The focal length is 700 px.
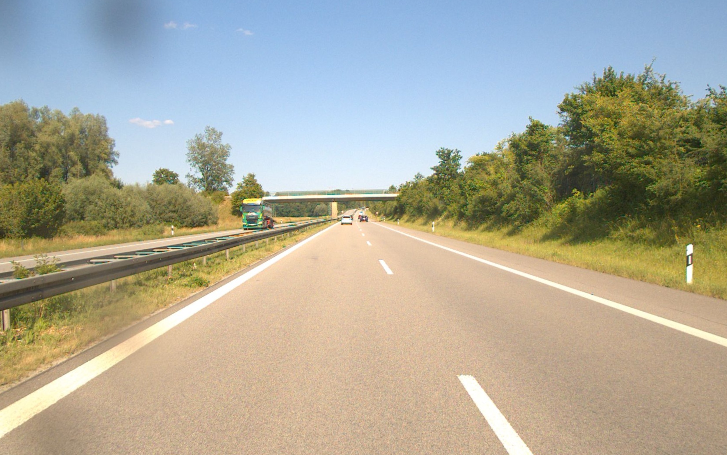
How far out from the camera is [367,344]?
8400mm

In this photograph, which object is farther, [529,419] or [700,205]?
[700,205]

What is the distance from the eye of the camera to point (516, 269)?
20.2m

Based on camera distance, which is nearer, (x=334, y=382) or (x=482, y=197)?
(x=334, y=382)

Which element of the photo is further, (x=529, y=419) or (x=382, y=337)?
(x=382, y=337)

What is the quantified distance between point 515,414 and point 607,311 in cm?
664

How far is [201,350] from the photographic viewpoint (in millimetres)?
8005

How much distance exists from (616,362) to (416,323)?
10.8ft

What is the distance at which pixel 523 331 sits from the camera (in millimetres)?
9439

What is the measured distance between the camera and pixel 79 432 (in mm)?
4969

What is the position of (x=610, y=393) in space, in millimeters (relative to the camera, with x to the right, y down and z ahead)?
(2139, 1368, 6080)

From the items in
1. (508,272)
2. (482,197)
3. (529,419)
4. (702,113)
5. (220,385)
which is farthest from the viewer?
(482,197)

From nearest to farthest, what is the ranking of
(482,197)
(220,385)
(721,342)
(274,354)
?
(220,385) → (274,354) → (721,342) → (482,197)

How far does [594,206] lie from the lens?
111 ft

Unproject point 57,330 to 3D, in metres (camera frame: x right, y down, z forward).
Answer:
(-3.80, 1.22, 8.85)

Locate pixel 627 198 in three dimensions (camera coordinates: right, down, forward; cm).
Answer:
(1149, -120, 3027)

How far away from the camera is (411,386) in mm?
6340

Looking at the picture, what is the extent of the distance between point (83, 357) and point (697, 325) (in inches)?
320

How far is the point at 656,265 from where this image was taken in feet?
72.1

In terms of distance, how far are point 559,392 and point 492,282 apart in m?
10.2

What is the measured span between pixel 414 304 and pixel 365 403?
6.41m

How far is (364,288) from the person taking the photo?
48.1 feet

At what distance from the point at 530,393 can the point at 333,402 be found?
170cm
